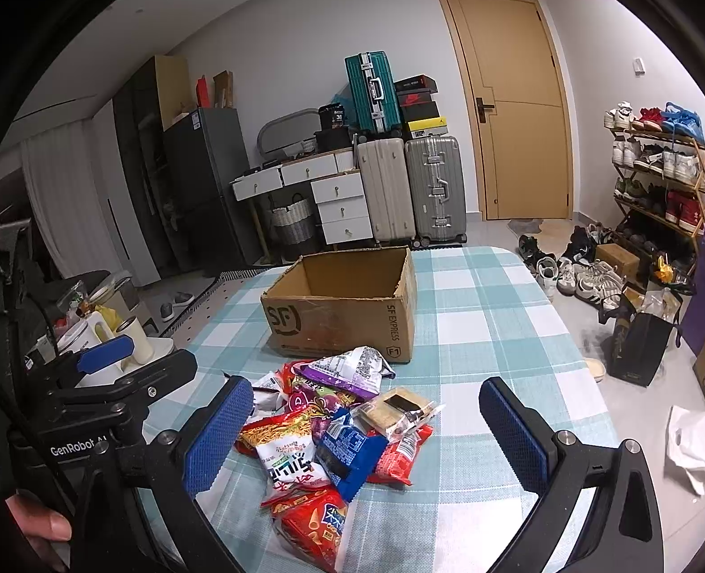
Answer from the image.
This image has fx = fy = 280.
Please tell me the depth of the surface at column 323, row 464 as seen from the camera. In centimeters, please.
20.5 centimeters

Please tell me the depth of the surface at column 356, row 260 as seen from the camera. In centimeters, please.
47.0 centimeters

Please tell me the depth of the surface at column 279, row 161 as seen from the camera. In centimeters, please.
193.9 centimeters

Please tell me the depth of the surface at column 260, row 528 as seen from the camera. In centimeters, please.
17.5 centimeters

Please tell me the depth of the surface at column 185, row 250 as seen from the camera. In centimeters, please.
246.1 centimeters

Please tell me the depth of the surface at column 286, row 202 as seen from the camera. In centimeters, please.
221.7 centimeters

